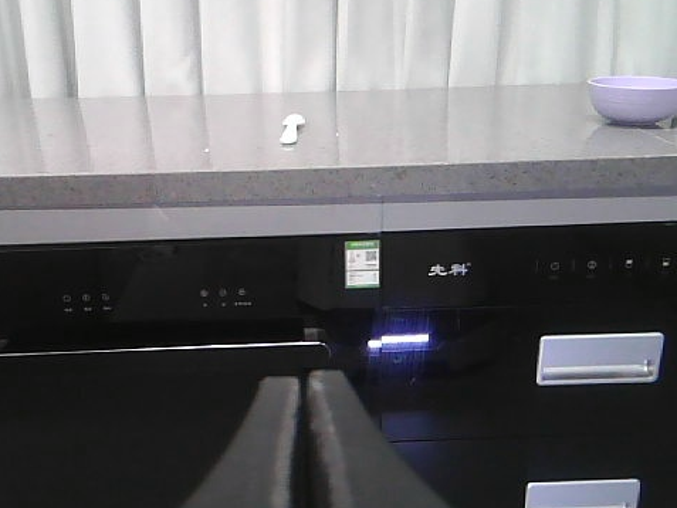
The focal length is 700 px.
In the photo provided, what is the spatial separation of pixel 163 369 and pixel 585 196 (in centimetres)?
57.8

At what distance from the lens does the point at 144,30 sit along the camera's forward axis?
4.544 feet

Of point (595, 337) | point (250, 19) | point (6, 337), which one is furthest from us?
point (250, 19)

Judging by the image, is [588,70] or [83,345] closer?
[83,345]

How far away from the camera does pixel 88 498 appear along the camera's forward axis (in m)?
1.00

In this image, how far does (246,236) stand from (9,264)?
29.9 centimetres

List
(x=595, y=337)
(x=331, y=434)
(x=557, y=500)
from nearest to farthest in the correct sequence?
(x=331, y=434)
(x=595, y=337)
(x=557, y=500)

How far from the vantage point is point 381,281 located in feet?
3.02

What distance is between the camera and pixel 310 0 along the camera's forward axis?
4.553ft

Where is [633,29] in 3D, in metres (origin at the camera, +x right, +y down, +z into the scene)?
(0.587, -0.450, 1.459)

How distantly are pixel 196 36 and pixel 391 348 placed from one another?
800 millimetres

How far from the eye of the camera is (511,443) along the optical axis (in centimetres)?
102.8

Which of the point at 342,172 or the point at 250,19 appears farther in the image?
the point at 250,19

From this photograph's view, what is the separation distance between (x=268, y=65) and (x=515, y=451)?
87.3 cm

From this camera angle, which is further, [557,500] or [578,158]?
[557,500]

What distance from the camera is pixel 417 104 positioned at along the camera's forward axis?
1.27m

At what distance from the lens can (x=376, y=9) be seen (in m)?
1.41

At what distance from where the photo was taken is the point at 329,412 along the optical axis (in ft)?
0.34

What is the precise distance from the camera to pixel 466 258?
0.92 m

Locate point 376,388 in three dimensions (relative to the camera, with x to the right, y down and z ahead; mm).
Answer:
(52, 184, 978)

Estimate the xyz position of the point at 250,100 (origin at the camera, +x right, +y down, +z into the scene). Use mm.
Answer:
(-169, -295, 1349)

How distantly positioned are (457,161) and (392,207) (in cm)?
9.6

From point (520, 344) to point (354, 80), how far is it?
2.308 ft
